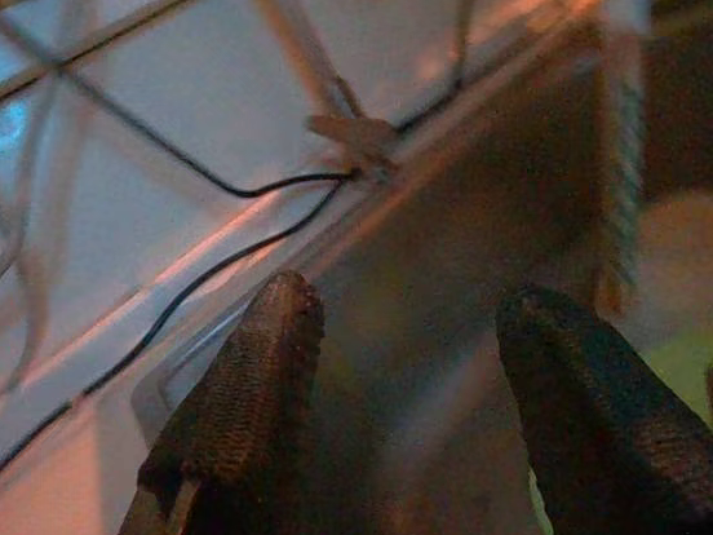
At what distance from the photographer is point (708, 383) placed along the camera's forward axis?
1.051ft

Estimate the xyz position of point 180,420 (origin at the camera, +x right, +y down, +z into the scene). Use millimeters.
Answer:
(-23, 20, 67)

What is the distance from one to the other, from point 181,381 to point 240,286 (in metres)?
0.10

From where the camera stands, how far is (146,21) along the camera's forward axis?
39.2cm

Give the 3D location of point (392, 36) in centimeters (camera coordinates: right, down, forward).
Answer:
(3.3, -21.8, 49.7)

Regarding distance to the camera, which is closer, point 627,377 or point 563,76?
point 627,377

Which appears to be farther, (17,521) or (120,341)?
(120,341)

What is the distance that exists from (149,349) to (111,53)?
22.1 cm

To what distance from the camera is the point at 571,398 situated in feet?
0.24

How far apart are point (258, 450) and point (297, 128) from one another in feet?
1.41

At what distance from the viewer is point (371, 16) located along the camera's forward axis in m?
0.48

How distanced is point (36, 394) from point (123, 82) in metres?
0.24

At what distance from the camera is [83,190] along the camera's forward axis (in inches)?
15.28

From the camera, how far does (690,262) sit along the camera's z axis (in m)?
0.40

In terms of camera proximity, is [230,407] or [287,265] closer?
[230,407]

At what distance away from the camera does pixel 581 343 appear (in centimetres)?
7.5

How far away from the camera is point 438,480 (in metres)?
0.40

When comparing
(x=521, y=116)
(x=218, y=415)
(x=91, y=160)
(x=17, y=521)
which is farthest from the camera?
(x=521, y=116)

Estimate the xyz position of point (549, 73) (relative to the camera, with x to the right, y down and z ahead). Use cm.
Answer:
(17.5, -17.6, 47.4)

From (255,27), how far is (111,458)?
1.110 ft

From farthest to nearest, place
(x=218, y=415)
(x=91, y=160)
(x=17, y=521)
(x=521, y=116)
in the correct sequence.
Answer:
(x=521, y=116) > (x=91, y=160) > (x=17, y=521) > (x=218, y=415)

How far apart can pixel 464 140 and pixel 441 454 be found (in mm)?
264

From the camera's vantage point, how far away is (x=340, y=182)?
18.24 inches
